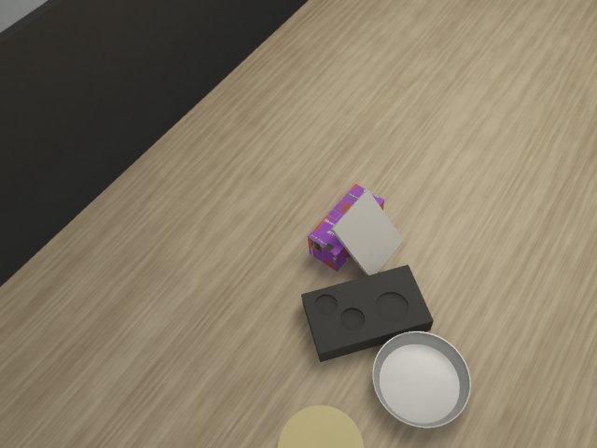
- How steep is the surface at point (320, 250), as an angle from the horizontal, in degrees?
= 89
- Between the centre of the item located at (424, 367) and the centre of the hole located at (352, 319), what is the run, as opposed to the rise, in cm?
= 10.7
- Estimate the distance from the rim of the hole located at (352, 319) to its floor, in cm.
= 0.6
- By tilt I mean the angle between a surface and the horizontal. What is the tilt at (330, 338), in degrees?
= 0
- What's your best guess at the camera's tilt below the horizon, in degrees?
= 56
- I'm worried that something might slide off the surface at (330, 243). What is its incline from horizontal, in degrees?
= 0
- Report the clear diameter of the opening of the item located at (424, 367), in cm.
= 11.2
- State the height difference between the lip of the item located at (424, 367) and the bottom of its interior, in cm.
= 2.1
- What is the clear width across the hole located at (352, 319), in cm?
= 3.1
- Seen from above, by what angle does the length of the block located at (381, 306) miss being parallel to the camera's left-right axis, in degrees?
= 15
